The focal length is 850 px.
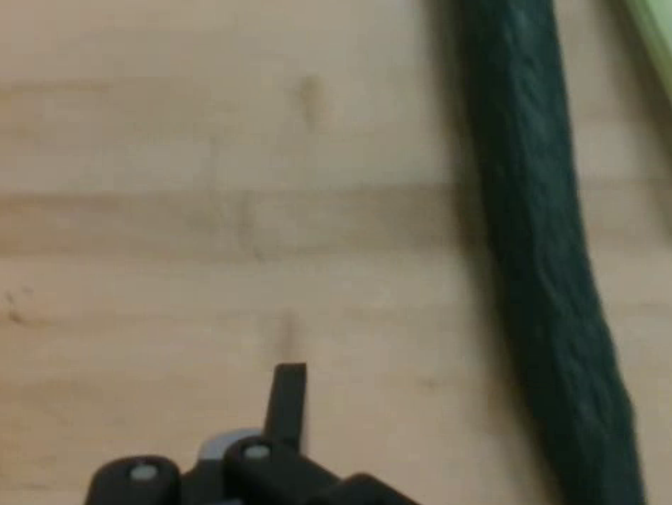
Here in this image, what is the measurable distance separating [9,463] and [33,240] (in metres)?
0.084

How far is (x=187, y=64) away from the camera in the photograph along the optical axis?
1.152 ft

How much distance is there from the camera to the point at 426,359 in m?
0.321

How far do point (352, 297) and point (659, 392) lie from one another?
118 mm

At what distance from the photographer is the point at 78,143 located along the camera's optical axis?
34.7 centimetres

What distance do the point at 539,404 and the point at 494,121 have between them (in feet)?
0.333

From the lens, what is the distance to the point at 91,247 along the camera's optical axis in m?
0.338

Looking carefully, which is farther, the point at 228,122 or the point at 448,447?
the point at 228,122

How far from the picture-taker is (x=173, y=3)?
0.357 metres

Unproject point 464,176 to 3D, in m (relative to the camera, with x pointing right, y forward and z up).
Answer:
(0.050, 0.334, 0.030)

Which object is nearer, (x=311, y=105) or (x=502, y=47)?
(x=502, y=47)

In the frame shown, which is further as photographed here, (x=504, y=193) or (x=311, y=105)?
(x=311, y=105)

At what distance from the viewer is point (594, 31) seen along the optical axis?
0.342 metres

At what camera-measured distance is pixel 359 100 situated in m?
0.343

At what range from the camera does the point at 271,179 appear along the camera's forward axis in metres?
0.339

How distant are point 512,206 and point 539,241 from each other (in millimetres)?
16

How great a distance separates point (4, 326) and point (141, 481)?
0.236 meters

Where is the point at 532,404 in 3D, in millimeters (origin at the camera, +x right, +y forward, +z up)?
(69, 304, -54)

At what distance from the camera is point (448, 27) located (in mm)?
347

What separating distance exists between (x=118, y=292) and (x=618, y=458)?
7.55 inches

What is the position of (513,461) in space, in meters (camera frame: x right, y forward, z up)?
(0.064, 0.312, -0.076)
